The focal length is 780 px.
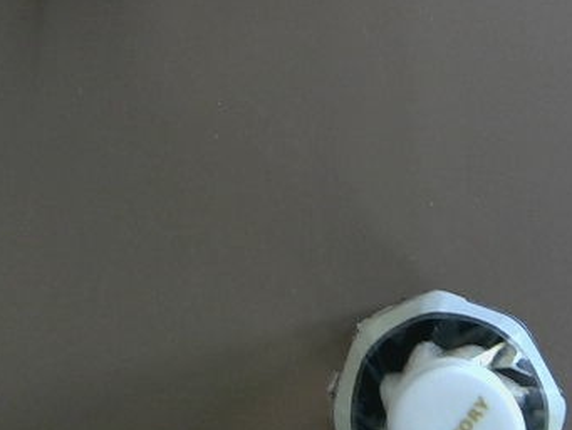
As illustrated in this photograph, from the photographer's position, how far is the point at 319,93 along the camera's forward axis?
40.3cm

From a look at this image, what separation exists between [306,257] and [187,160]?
0.267 ft

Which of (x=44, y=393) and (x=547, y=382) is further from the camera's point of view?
(x=44, y=393)

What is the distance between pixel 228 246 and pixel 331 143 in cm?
7.4

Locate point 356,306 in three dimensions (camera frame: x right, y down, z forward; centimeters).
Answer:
(3.5, 4.5, 38.7)

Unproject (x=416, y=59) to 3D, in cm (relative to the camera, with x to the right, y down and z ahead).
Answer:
(6.8, -8.1, 39.8)

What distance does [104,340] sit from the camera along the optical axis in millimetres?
402

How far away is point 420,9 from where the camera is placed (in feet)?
1.317

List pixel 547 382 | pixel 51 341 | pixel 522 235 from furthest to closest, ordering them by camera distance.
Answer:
pixel 51 341, pixel 522 235, pixel 547 382

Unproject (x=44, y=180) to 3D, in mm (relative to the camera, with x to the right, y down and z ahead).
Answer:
(-128, -19, 418)

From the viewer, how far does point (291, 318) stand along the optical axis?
15.38 inches

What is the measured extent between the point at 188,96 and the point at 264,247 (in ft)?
0.299

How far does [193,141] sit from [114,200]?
0.051 metres

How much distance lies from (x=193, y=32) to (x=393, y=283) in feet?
0.561

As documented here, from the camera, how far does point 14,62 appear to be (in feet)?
1.409

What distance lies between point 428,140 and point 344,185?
4.9cm

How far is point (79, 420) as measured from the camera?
0.399 m

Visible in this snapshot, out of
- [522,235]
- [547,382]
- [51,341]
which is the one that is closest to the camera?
[547,382]

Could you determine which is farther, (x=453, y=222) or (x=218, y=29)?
(x=218, y=29)

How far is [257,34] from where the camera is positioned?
1.352ft

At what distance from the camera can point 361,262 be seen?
0.389 metres

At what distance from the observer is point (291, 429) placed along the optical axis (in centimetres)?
38.4

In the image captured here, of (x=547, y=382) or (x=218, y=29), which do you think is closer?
(x=547, y=382)
